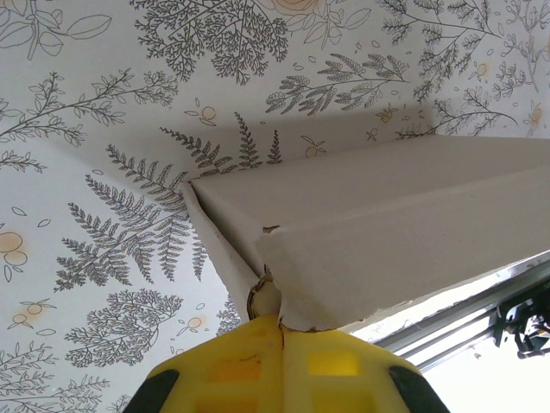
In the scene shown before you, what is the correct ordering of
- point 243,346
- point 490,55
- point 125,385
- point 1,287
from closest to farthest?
point 243,346 → point 1,287 → point 125,385 → point 490,55

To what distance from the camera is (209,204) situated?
16.5 cm

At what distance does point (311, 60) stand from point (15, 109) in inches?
6.23

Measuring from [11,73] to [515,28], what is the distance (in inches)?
13.28

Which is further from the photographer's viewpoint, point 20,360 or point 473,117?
point 473,117

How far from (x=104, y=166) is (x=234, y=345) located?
0.478 ft

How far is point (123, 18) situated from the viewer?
0.531ft

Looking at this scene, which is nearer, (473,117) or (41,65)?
(41,65)

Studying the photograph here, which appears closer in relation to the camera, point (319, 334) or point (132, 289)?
point (319, 334)

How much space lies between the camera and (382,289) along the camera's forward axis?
8.9 cm

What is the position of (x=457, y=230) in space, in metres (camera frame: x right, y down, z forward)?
(0.059, 0.008, 0.107)

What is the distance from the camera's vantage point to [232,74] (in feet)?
0.626

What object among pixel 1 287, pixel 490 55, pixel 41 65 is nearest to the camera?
pixel 41 65

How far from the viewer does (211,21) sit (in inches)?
6.97

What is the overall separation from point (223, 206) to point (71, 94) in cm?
9.8

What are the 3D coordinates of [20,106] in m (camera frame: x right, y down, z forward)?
(-0.120, -0.047, 0.158)

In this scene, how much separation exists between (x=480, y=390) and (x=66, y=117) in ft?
1.893

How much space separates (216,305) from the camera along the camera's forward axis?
0.240 metres

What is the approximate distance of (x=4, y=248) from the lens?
17.5 centimetres

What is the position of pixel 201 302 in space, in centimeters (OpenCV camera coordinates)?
(-5.1, 6.7, 23.5)

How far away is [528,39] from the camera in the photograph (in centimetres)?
27.1

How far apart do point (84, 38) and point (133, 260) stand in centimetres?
12.2

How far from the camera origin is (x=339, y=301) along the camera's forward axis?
3.38 inches
